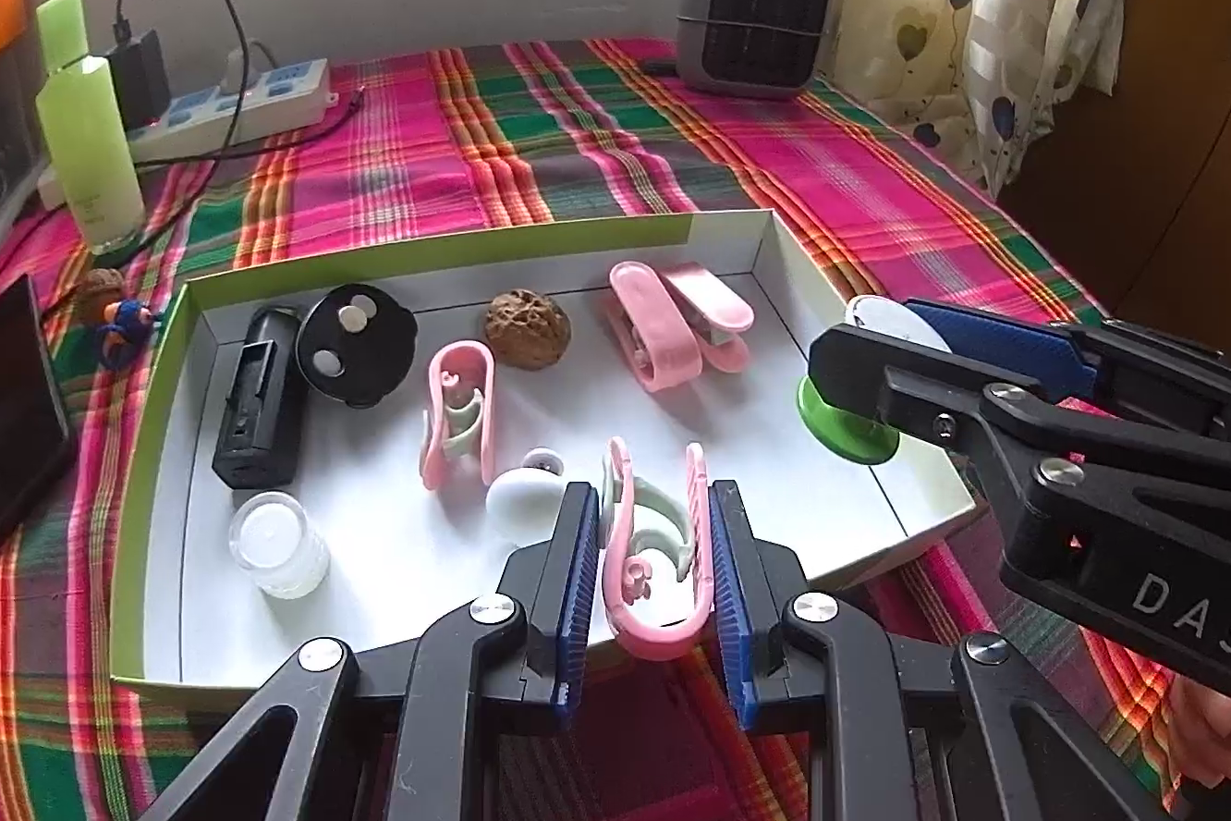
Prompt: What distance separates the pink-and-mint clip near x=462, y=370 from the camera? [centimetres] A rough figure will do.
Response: about 18 cm

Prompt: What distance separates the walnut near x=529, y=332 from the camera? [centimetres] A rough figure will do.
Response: about 18 cm

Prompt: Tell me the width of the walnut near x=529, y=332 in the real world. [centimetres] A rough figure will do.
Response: about 3 cm

